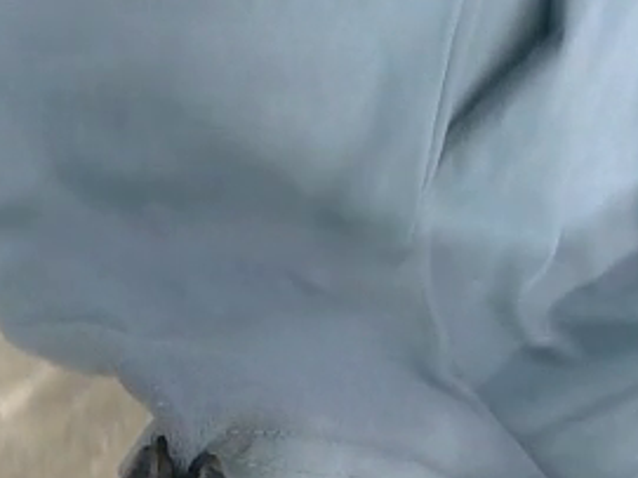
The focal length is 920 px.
viewer distance to the point at (36, 420) (centimeters) = 23.0
viewer distance to the point at (455, 76) (centimeters) = 23.9
viewer distance to the point at (1, 415) (centimeters) = 22.3
viewer distance to the point at (241, 213) (centimeters) = 22.4
viewer distance to the point at (107, 128) (centimeters) = 20.2
